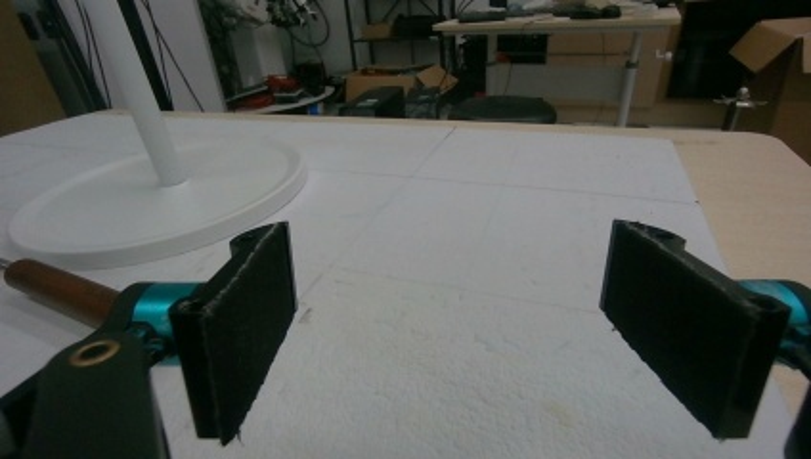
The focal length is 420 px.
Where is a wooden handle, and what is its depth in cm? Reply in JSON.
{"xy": [64, 291], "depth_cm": 20.4}
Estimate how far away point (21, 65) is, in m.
1.589
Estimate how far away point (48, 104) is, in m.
1.673
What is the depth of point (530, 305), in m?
0.196
